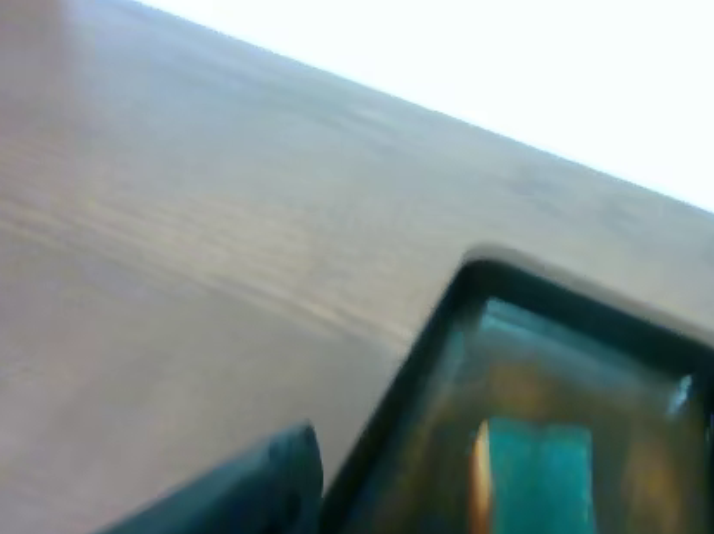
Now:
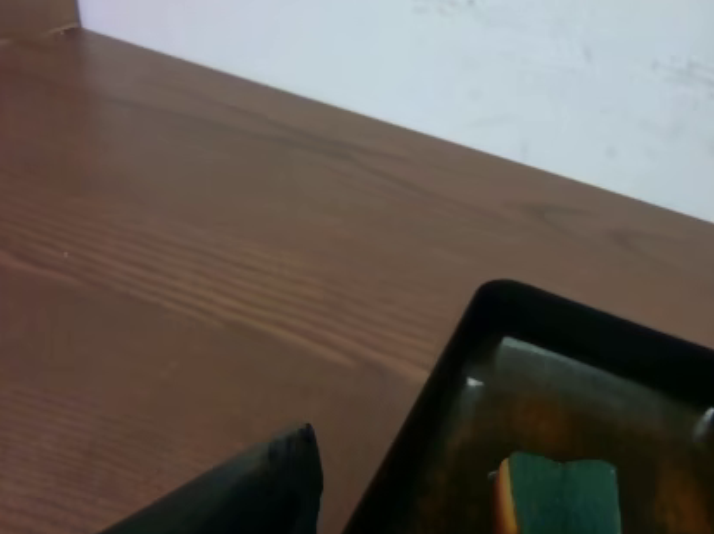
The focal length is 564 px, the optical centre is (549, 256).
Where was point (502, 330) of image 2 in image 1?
[487, 292]
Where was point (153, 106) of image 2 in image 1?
[134, 58]
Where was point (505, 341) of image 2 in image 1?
[490, 304]
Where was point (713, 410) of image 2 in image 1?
[687, 378]
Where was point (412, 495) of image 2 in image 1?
[395, 450]
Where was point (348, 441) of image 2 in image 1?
[333, 398]
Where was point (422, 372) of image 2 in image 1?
[407, 334]
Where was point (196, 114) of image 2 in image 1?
[179, 69]
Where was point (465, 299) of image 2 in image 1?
[450, 265]
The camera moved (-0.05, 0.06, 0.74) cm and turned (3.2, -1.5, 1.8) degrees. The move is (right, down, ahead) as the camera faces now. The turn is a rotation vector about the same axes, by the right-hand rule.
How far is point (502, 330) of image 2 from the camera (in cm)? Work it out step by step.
Match in image 1: (487, 292)
Lens distortion: small
Without the rotation = (487, 292) rotated by (-3.2, 1.5, -1.8) degrees = (503, 325)
Disparity in y = 325 - 330 = -5 px, too small to triangulate
Depth by eye: about 36.3 cm
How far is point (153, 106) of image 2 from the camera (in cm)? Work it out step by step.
Match in image 1: (134, 58)
Lens distortion: small
Without the rotation = (134, 58) rotated by (-3.2, 1.5, -1.8) degrees = (158, 108)
Disparity in x = 158 - 153 = 5 px, too small to triangulate
Depth by eye: about 49.6 cm
